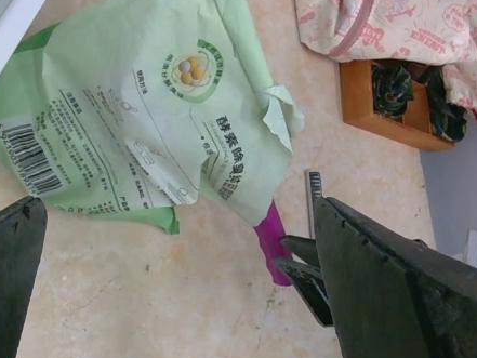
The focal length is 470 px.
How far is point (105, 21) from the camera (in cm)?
32.4
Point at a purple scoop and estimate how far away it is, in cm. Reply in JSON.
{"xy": [270, 231], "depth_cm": 44.9}
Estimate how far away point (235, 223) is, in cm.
54.1
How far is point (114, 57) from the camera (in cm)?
32.5
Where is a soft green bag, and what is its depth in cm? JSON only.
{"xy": [137, 116], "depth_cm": 33.7}
